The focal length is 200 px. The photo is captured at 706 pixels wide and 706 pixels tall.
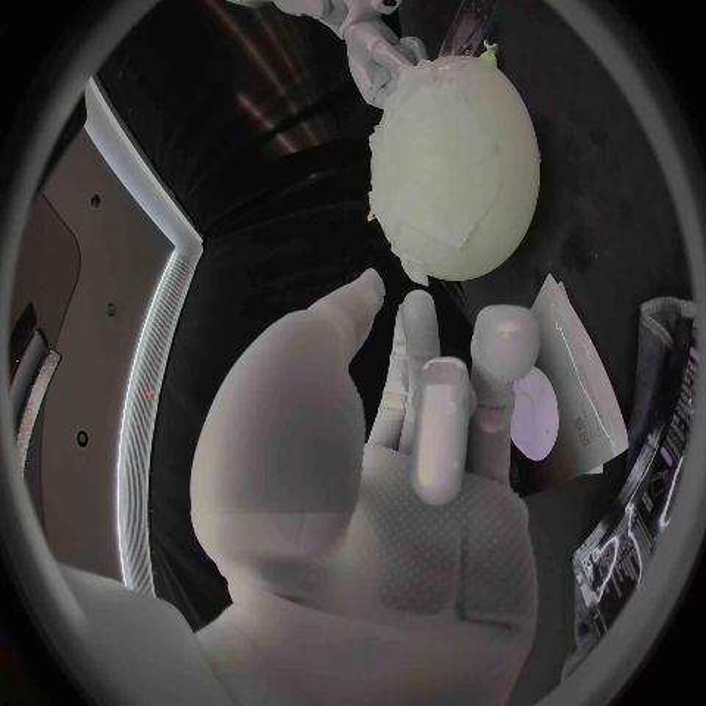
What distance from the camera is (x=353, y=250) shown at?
95.5cm

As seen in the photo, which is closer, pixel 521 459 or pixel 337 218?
pixel 521 459

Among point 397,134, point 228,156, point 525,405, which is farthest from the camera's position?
point 228,156

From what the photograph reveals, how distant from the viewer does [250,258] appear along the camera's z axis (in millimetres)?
1166

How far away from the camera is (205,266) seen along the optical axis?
1355mm

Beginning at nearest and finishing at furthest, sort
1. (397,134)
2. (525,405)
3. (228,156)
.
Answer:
(397,134) → (525,405) → (228,156)

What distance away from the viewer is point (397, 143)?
107 millimetres

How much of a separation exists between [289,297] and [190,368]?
0.75 meters

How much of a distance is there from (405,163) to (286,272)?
1028 mm

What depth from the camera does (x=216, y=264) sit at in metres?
1.30

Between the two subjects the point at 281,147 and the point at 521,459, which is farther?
the point at 281,147

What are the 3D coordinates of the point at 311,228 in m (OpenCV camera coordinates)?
(-0.259, -0.614, 1.097)

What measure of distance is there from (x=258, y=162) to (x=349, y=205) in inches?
30.12

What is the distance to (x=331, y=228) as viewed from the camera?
1052 mm

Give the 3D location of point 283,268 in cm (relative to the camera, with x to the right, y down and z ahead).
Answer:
(-39.7, -39.3, 103.8)

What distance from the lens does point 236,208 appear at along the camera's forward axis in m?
1.32

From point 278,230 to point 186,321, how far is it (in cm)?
89.0

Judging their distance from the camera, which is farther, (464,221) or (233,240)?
(233,240)

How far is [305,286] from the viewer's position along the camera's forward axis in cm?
95.2

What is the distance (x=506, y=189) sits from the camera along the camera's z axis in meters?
0.09

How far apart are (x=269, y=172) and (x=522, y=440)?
5.690ft

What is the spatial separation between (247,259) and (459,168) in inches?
54.89

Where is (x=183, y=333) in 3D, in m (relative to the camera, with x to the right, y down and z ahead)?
(-1.251, -0.134, 1.146)
